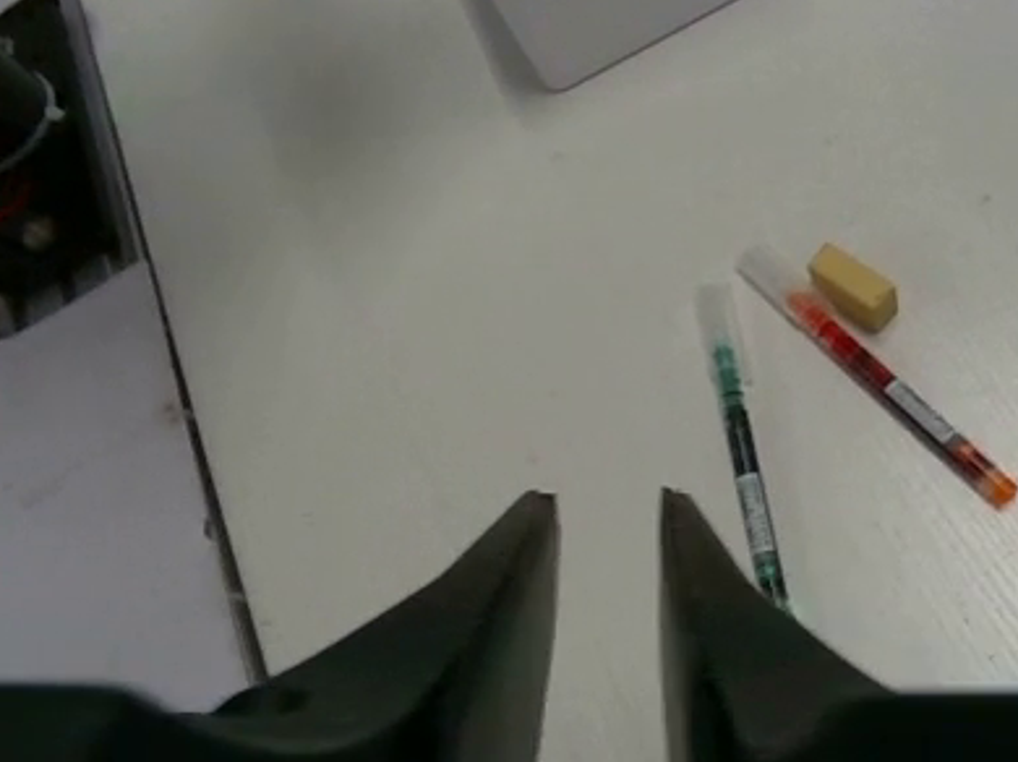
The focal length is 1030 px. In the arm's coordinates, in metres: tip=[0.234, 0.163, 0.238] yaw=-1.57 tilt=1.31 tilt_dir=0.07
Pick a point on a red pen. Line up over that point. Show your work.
Red pen: at (792, 296)
Going straight down, the gripper lands at: (803, 712)
Gap right in the image ≈ 0.005 m
Gap up in the image ≈ 0.156 m
Image right, in the arm's axes = (cos(yaw), sin(yaw)) = (cos(-1.57), sin(-1.57)) = (0.001, -1.000)
Image up, in the arm's axes = (-sin(yaw), cos(yaw)) = (1.000, 0.001)
Move = gap right · image right + gap up · image up = 0.005 · (0.001, -1.000) + 0.156 · (1.000, 0.001) = (0.156, -0.005) m
Goal = tip + move = (0.234, 0.163) + (0.156, -0.005) = (0.390, 0.158) m
Length of the move = √(0.156² + (-0.005)²) = 0.156 m
Lined up already (within 0.02 m)? 0.156 ≥ 0.02, so no
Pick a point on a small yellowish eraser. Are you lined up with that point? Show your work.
Small yellowish eraser: at (849, 283)
Going straight down, the gripper lands at: (803, 712)
Gap right in the image ≈ 0.028 m
Gap up in the image ≈ 0.150 m
Image right, in the arm's axes = (cos(yaw), sin(yaw)) = (cos(-1.57), sin(-1.57)) = (0.001, -1.000)
Image up, in the arm's axes = (-sin(yaw), cos(yaw)) = (1.000, 0.001)
Move = gap right · image right + gap up · image up = 0.028 · (0.001, -1.000) + 0.150 · (1.000, 0.001) = (0.150, -0.028) m
Goal = tip + move = (0.234, 0.163) + (0.150, -0.028) = (0.384, 0.135) m
Length of the move = √(0.150² + (-0.028)²) = 0.153 m
Lined up (within 0.02 m)? 0.153 ≥ 0.02, so no
